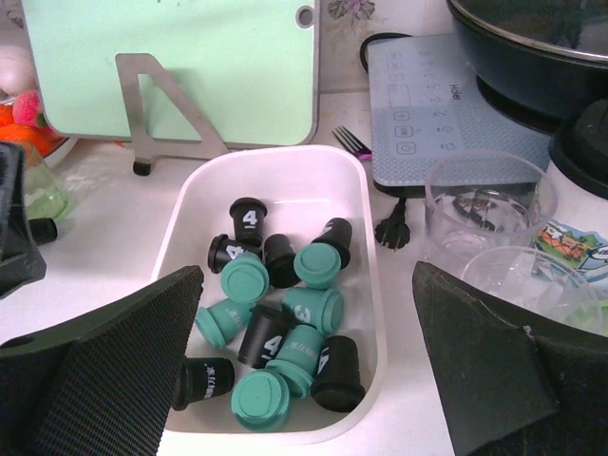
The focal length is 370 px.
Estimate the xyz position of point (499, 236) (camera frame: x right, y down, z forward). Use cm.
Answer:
(12.8, 0.4, 24.7)

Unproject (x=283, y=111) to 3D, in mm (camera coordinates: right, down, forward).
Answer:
(-22, -114, 357)

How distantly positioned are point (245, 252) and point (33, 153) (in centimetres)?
26.7

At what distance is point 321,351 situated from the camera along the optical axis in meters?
0.263

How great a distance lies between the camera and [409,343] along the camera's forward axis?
27.7 cm

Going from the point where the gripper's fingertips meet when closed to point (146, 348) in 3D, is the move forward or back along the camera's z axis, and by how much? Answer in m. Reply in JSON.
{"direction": "back", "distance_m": 0.046}

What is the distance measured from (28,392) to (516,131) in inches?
15.39

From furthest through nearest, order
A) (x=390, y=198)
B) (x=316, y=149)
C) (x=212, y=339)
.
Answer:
1. (x=390, y=198)
2. (x=316, y=149)
3. (x=212, y=339)

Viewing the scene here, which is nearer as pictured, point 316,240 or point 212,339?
point 212,339

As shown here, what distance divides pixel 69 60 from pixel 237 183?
247mm

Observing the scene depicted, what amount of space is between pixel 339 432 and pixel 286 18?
32.6cm

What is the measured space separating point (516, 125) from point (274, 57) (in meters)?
0.237

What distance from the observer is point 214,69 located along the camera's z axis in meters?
0.363

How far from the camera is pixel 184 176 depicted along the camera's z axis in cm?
44.1

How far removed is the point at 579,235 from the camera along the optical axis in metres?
0.251

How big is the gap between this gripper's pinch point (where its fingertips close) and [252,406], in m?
0.118

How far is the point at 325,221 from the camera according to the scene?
35.9 centimetres

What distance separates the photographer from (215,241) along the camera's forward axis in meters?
0.328

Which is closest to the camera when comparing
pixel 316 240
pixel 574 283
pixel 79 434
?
pixel 79 434

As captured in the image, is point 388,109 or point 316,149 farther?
point 388,109

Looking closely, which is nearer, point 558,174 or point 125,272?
point 558,174

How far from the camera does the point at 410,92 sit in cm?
40.5

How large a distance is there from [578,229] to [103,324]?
28.3 centimetres

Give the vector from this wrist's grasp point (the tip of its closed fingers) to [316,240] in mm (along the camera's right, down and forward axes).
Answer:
(14, -9, 159)

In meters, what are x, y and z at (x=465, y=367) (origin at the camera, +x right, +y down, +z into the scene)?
(0.043, 0.037, 0.100)

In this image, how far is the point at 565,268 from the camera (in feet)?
0.743

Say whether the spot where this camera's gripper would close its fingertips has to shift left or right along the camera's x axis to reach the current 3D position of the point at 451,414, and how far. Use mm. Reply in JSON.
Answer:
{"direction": "right", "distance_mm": 49}
